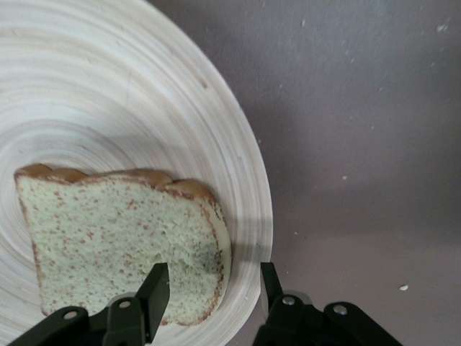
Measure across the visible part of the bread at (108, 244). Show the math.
Physical size ≈ 14.9 cm
Endpoints: (32, 241), (230, 250)
Apparent size = √((230 − 32)² + (250 − 241)²) = 198 px
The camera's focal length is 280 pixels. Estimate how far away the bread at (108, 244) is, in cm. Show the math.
Distance from the camera = focal length × physical size / apparent size = 280 × 14.9 / 198 = 21.1 cm
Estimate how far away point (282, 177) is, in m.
0.203
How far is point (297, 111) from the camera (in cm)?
18.8
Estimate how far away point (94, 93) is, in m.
0.184
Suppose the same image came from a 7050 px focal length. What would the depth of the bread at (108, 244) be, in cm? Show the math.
Distance from the camera = focal length × physical size / apparent size = 7050 × 14.9 / 198 = 530.5 cm
